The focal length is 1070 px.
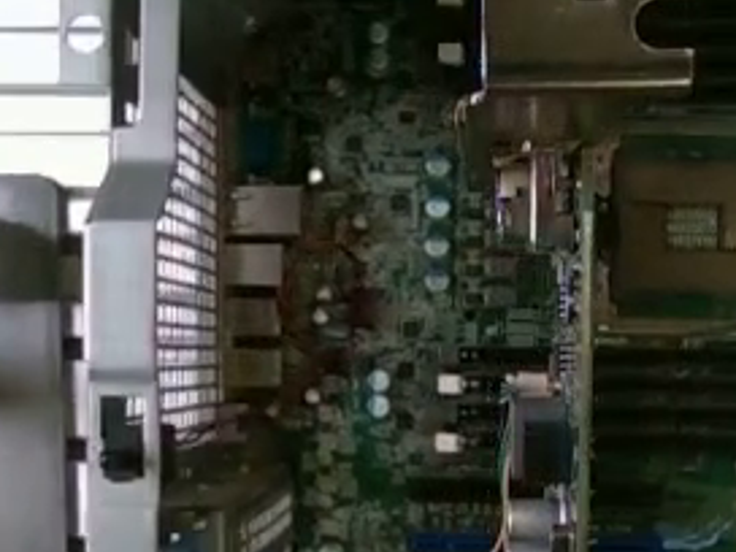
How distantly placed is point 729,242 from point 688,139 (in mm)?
40

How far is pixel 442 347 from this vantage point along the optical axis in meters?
0.387

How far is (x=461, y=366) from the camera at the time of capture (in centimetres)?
38.1

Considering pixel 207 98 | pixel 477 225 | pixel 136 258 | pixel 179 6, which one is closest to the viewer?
pixel 136 258

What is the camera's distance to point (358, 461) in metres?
0.389

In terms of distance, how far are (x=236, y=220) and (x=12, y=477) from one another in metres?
0.142

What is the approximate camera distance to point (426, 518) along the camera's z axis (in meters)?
0.384

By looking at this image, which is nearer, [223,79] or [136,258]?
[136,258]

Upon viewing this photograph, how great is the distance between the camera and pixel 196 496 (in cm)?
29.8

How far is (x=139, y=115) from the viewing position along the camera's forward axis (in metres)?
0.266

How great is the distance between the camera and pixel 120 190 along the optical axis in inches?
10.10

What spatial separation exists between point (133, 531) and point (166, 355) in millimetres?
64

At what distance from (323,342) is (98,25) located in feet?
0.502

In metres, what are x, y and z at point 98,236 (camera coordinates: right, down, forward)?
(-0.060, -0.008, 0.248)

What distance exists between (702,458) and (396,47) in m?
0.185

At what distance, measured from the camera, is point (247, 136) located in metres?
0.394

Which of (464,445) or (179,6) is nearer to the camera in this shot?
(179,6)

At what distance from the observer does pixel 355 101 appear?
1.308 ft

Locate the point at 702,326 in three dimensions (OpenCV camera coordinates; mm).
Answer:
(120, 18, 375)

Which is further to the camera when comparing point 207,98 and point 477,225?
point 477,225

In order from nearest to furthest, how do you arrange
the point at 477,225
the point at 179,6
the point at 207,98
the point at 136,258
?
the point at 136,258
the point at 179,6
the point at 207,98
the point at 477,225

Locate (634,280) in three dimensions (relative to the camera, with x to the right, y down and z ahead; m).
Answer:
(0.096, 0.002, 0.379)
